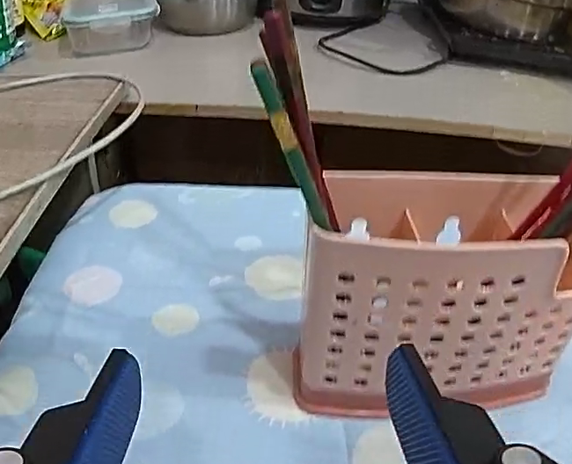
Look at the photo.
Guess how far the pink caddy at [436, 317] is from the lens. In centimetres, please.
approx. 28.3 cm
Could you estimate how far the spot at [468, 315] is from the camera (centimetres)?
approx. 28.1 cm
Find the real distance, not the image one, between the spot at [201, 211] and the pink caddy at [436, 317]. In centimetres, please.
approx. 28.7 cm
